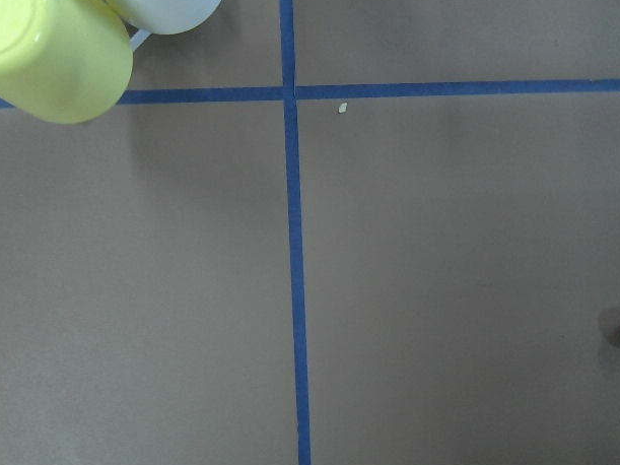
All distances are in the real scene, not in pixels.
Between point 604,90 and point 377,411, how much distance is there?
30.8 cm

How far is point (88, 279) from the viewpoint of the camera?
1.146 ft

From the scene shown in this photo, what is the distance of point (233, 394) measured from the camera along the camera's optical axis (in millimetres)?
365

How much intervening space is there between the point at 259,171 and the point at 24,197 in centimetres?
16.9

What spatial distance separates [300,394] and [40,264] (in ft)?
0.711

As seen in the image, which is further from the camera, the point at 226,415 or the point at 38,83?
the point at 226,415

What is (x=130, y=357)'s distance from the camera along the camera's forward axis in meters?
0.356

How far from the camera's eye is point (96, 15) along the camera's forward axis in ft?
0.737

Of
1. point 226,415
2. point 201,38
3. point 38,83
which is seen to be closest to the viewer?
point 38,83

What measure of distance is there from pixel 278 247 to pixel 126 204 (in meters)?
0.115

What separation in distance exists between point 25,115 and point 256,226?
0.180m

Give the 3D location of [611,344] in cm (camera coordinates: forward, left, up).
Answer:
(38.3, -24.7, -9.2)

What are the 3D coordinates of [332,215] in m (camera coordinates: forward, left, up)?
(0.358, -0.017, 0.013)

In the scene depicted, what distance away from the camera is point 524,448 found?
0.386 m

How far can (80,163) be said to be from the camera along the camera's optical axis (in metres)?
0.342

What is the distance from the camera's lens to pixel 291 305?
1.186 feet

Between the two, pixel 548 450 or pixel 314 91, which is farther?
pixel 548 450

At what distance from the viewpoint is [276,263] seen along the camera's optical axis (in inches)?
14.09

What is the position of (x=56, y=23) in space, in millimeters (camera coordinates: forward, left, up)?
(190, 102, 84)

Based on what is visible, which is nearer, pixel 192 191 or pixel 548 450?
pixel 192 191

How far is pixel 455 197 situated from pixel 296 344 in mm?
167

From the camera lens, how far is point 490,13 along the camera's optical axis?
1.156ft

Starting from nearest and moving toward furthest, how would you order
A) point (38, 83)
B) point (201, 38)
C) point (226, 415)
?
point (38, 83) < point (201, 38) < point (226, 415)
